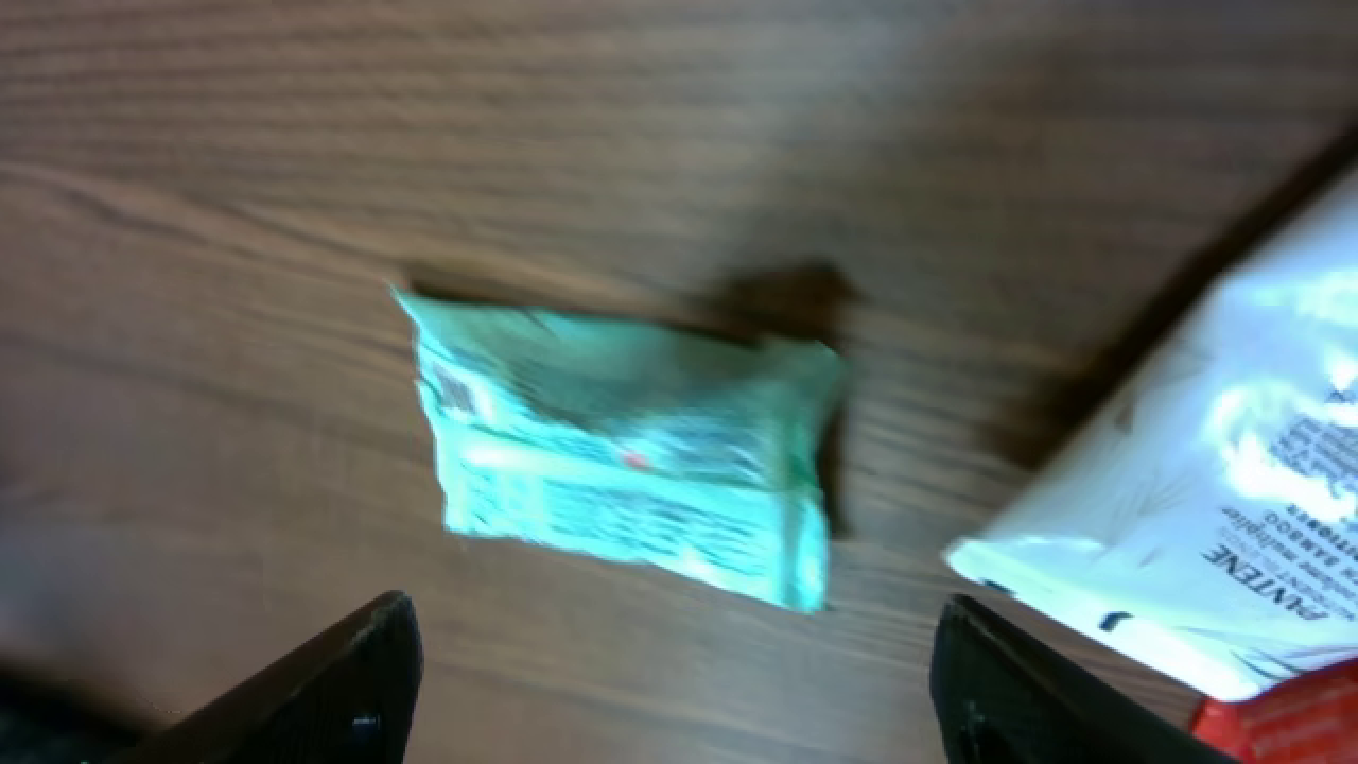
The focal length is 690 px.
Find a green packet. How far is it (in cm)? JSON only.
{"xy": [629, 427], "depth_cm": 16.5}
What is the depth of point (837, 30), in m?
0.135
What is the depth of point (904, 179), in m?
0.144
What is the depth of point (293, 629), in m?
0.317
